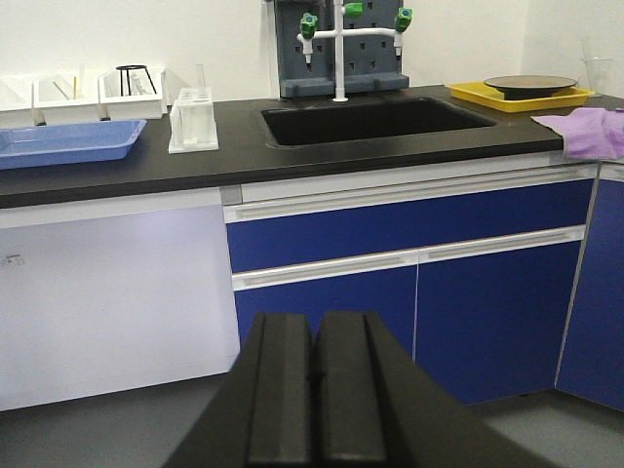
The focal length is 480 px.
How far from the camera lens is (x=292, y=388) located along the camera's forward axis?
0.284ft

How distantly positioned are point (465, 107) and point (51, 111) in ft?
3.55

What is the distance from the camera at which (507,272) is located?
3.573 feet

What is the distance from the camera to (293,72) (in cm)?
152.7

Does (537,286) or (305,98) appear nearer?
(537,286)

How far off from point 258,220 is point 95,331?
709mm

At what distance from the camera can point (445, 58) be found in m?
1.65

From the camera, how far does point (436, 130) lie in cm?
141.4

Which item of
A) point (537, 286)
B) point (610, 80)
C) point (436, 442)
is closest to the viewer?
point (436, 442)

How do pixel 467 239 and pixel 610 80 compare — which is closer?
pixel 467 239

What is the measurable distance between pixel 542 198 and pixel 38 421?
1.42m

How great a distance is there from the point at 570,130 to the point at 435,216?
33.1 centimetres

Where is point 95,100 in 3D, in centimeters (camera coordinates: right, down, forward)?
(-55.9, -30.3, 125.3)

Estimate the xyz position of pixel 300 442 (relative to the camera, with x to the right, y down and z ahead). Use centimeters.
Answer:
(-0.2, 3.4, 7.4)

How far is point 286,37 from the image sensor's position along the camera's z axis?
1.48m

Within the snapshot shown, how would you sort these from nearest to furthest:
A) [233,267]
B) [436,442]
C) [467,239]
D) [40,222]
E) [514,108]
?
[436,442] → [40,222] → [233,267] → [467,239] → [514,108]

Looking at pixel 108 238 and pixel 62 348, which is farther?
pixel 62 348

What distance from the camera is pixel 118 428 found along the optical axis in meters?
1.31

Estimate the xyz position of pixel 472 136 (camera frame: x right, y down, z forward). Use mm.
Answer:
(333, -170, 1012)

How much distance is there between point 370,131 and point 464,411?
1413mm

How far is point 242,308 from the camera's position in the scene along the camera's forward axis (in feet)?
3.25

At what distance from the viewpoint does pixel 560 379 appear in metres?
1.25

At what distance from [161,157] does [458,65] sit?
1.14m
